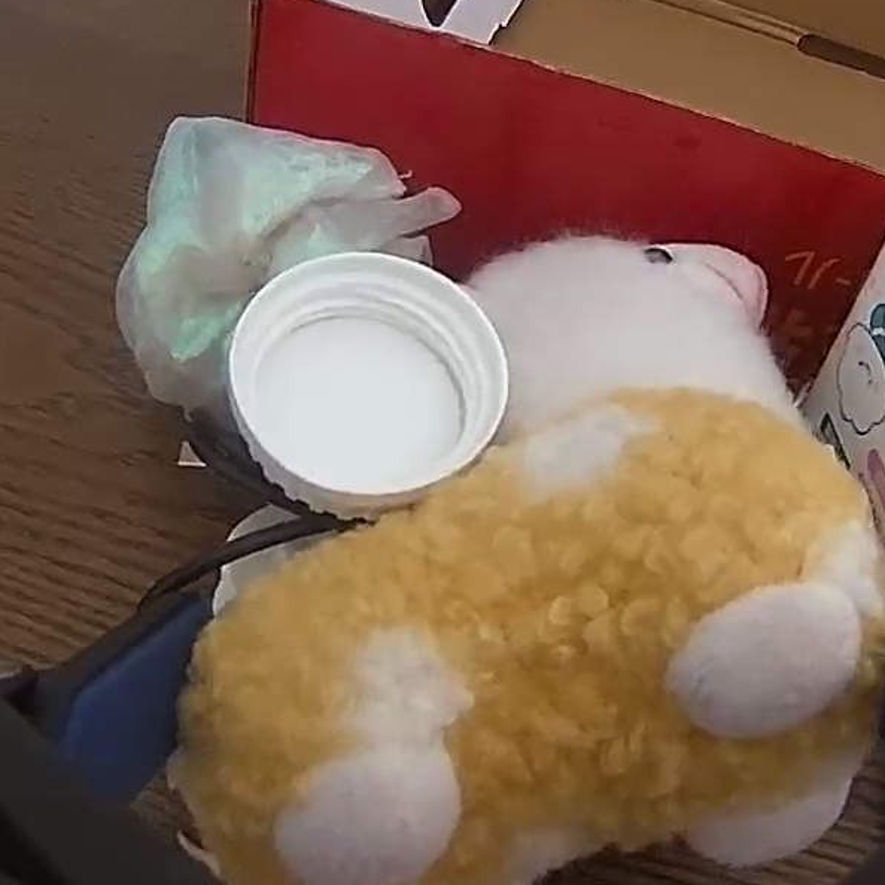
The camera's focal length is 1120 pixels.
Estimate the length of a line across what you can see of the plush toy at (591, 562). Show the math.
True span ≈ 8.1 cm
Endpoints: (205, 629), (871, 515)
Apparent span = sqrt((871 - 205)^2 + (629 - 515)^2) = 676 px
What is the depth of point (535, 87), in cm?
21.0
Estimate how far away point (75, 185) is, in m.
0.27
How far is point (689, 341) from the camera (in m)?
0.17
